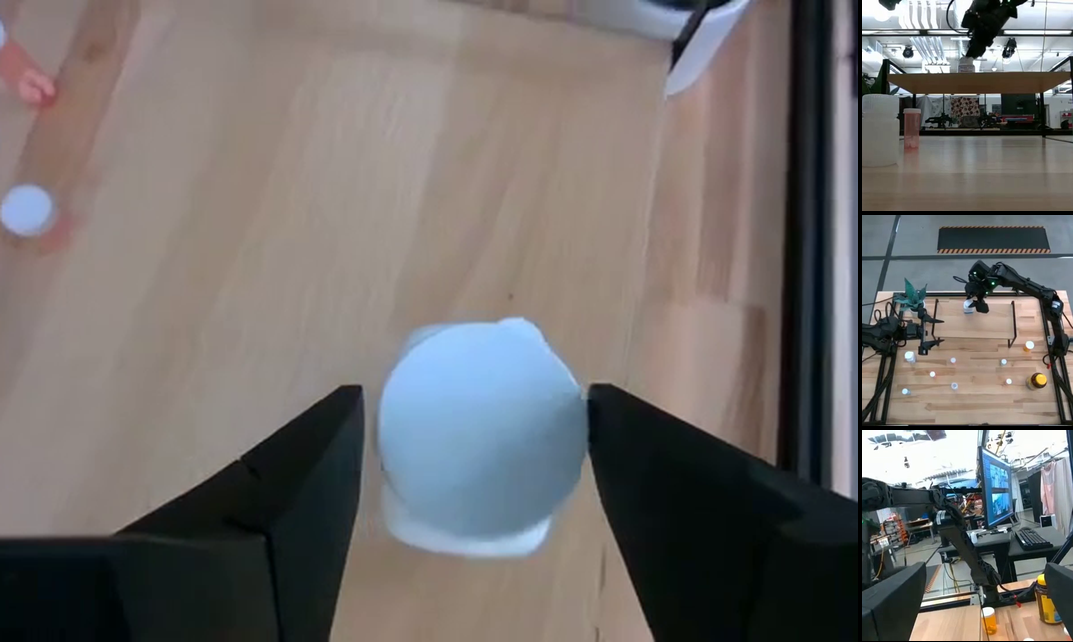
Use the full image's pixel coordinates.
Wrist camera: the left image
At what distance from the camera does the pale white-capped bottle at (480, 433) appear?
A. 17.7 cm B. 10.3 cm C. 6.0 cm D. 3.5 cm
B

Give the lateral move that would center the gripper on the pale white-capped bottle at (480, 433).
left 0.3 cm

